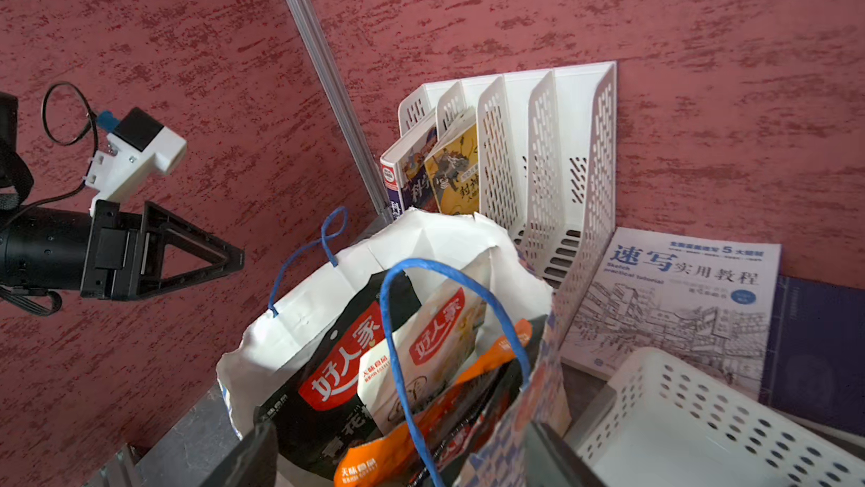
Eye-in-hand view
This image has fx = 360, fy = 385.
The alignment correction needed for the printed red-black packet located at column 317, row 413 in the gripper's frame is 2.8 inches to the left and 7.2 inches down.
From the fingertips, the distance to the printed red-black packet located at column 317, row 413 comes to 9.9 inches.
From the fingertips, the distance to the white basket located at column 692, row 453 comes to 17.2 inches.
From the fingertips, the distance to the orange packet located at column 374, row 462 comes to 6.3 inches.
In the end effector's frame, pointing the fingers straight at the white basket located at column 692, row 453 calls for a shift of 12.0 inches to the right and 10.1 inches down.
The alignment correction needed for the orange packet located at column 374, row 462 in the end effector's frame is 0.6 inches to the left and 5.3 inches down.
